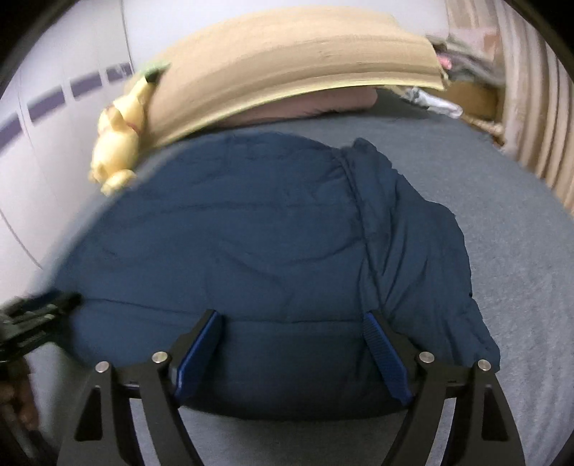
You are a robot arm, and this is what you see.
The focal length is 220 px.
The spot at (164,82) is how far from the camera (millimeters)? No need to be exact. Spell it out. Four hundred sixty-one millimetres
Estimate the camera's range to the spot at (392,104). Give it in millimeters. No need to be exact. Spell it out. Six hundred fifty millimetres
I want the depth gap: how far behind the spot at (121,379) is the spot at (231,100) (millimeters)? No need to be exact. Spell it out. Four hundred thirty-five millimetres
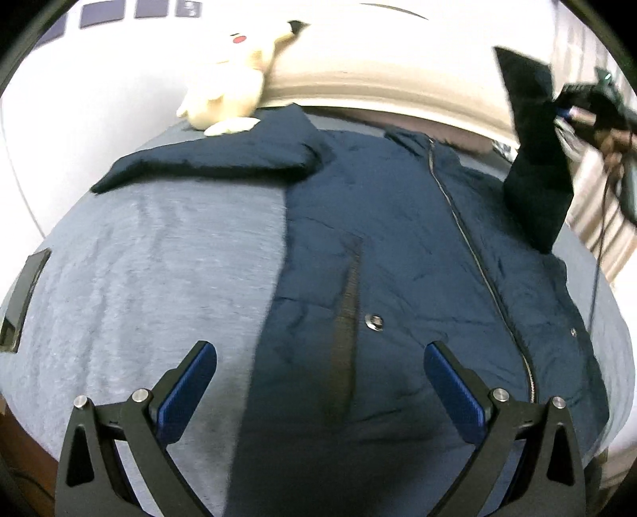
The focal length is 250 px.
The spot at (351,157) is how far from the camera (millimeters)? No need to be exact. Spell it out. Three hundred forty-one millimetres
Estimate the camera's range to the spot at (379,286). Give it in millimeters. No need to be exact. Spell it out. One hundred ninety millimetres
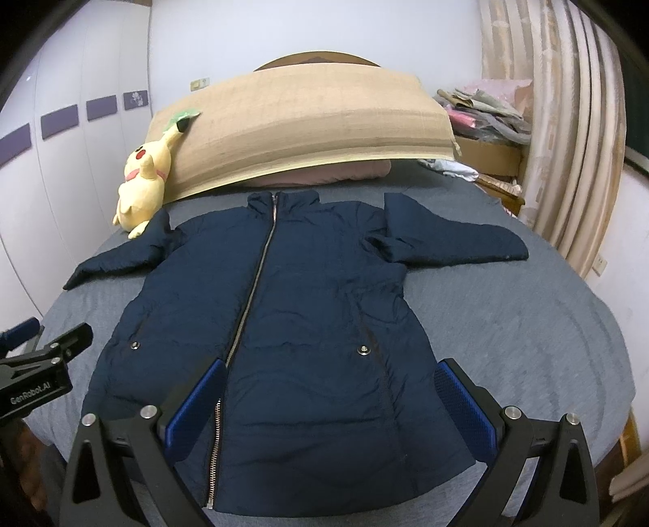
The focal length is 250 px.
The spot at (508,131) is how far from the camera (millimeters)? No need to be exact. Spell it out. Eight hundred ninety-three millimetres
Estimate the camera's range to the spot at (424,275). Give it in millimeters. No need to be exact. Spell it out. Three hundred ninety-seven millimetres
